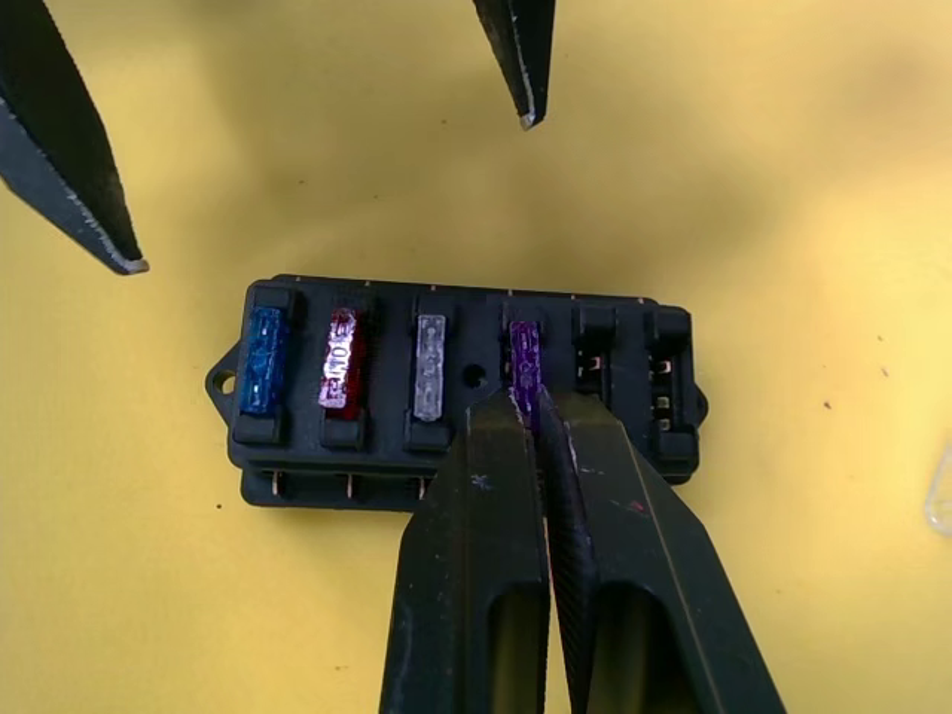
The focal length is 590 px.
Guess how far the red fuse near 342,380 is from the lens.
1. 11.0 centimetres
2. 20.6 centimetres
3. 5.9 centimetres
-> 1
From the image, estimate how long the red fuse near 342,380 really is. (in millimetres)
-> 22 millimetres
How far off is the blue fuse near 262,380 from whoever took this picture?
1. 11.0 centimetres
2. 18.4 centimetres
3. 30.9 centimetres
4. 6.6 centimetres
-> 1
